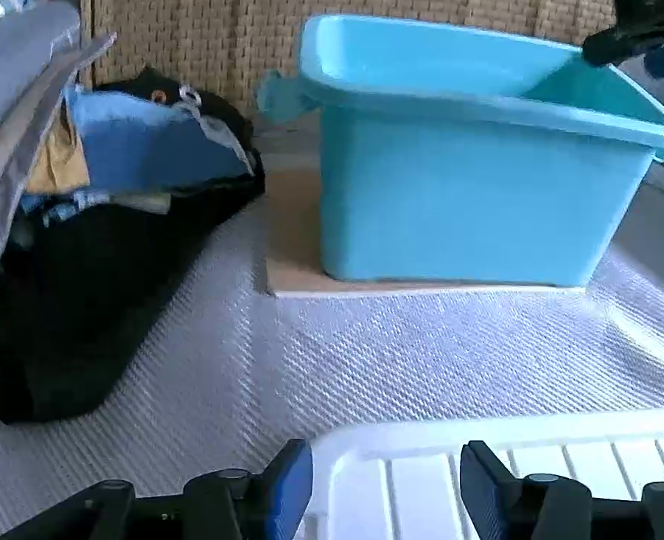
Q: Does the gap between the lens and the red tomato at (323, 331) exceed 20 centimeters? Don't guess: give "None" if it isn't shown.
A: None
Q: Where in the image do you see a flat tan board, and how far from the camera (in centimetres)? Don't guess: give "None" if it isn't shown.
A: (288, 258), 40.8 centimeters
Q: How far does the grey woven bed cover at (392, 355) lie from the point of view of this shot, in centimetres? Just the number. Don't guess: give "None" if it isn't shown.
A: 34.0
